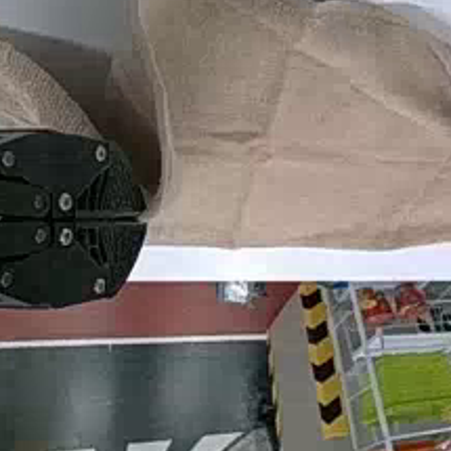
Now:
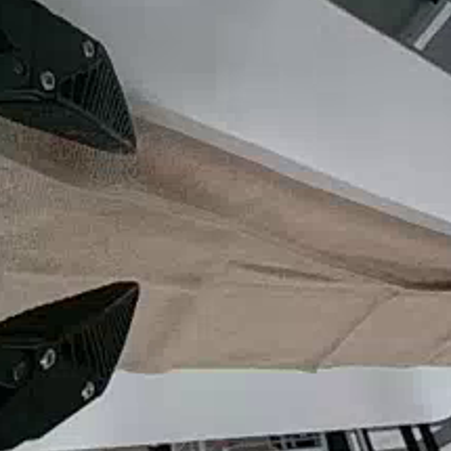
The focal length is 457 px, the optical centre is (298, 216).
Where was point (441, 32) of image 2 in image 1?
out of view
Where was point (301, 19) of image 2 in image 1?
out of view
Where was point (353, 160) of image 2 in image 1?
out of view
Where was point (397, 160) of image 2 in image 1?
out of view
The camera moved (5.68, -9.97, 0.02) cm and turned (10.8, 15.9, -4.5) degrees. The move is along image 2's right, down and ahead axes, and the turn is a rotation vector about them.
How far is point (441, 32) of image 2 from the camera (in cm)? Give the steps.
Match in image 1: out of view, so can't triangulate
Depth by eye ≈ 118.4 cm
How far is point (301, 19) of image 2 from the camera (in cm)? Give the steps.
Match in image 1: out of view, so can't triangulate
Depth by eye ≈ 23.5 cm
